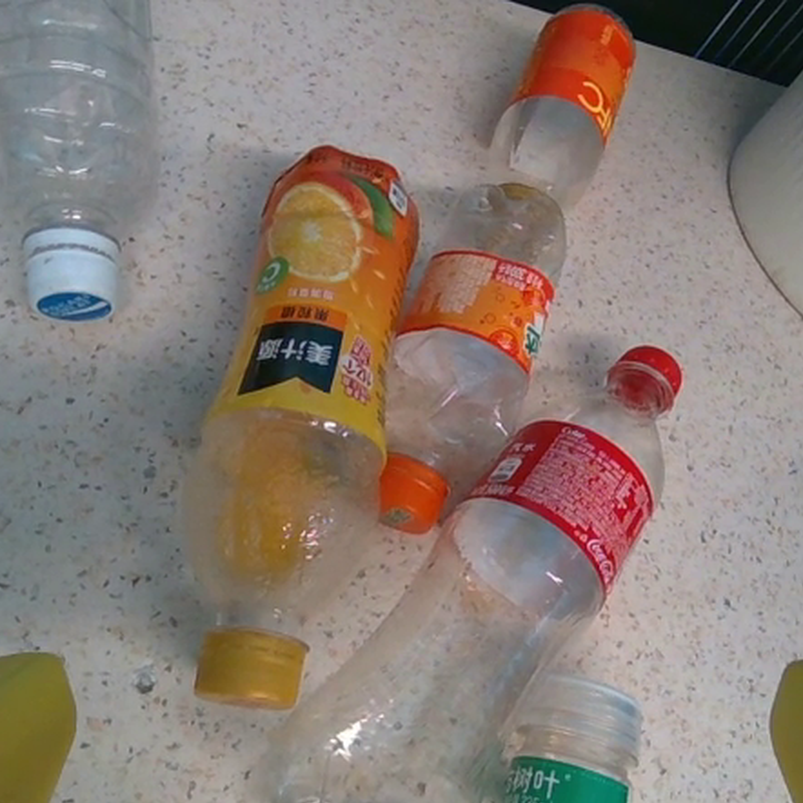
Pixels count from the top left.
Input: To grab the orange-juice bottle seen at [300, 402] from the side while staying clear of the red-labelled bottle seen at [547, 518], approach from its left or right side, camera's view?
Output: left
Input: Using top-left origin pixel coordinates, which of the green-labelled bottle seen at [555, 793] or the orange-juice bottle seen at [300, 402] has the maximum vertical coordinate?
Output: the green-labelled bottle
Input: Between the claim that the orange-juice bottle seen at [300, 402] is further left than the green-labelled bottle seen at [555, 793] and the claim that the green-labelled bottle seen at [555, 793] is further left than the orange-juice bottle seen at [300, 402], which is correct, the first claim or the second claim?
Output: the first claim
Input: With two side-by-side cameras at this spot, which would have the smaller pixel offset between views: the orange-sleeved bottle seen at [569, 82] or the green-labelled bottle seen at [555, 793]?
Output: the orange-sleeved bottle
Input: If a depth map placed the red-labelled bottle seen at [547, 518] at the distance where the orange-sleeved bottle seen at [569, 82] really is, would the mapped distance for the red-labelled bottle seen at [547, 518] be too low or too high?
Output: too high
